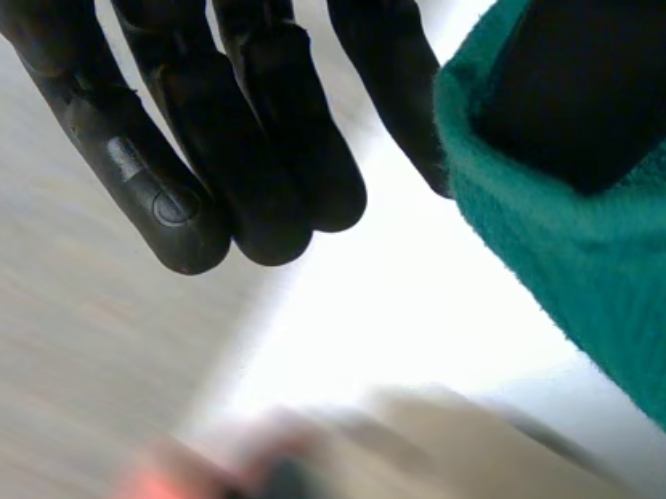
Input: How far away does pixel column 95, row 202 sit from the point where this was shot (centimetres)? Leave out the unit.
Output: 59.4
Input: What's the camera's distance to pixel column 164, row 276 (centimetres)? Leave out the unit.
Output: 63.3
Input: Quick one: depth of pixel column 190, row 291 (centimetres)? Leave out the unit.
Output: 64.7
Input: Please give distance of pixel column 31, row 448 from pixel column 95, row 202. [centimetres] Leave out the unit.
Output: 25.2
